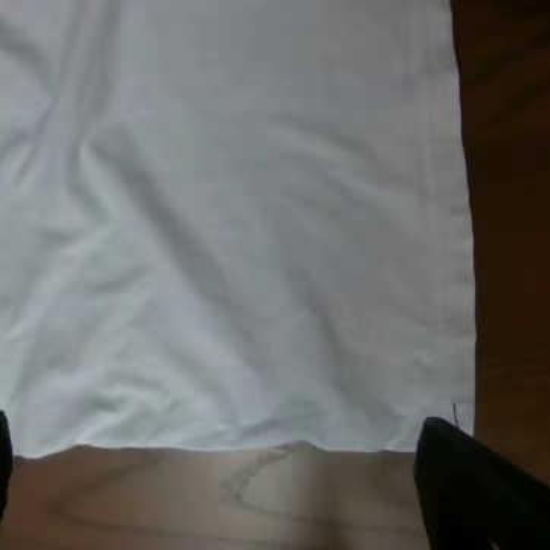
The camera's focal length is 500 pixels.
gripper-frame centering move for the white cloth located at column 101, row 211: left 7.4 cm / down 2.5 cm
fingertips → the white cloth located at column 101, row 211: 24.6 cm
